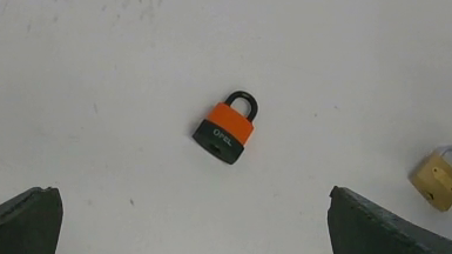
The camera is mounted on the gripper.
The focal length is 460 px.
1. Reading the objects left to right like words in a sentence, does the brass padlock at (438, 180) come after or before the orange padlock at (223, 133)?
after
2. Suppose someone mistakenly exchanged the positions of the brass padlock at (438, 180) and the orange padlock at (223, 133). Would the orange padlock at (223, 133) end up on the left or right of the brass padlock at (438, 180) from this camera's view?
right
